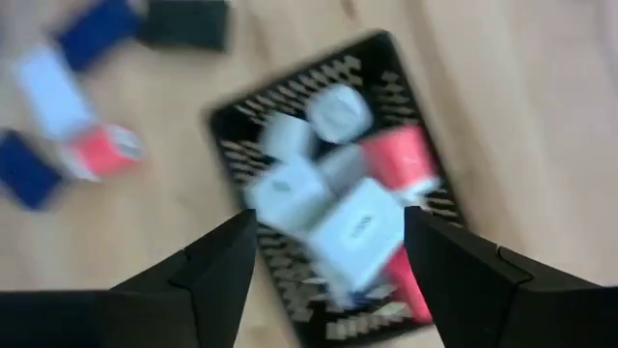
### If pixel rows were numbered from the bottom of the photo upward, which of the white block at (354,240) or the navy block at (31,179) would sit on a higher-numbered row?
The navy block

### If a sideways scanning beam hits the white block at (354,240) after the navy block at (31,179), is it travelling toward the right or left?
Right

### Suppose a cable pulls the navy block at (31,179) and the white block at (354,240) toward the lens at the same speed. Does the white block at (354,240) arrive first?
Yes

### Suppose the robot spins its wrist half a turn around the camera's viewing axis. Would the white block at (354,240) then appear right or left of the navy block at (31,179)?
Left

